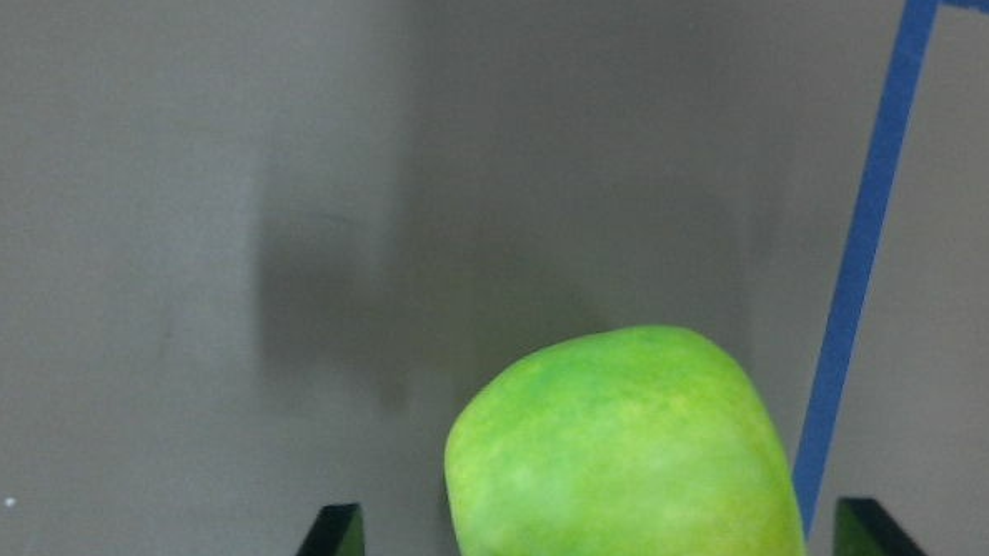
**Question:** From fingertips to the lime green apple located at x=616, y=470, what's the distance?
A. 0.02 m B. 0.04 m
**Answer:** A. 0.02 m

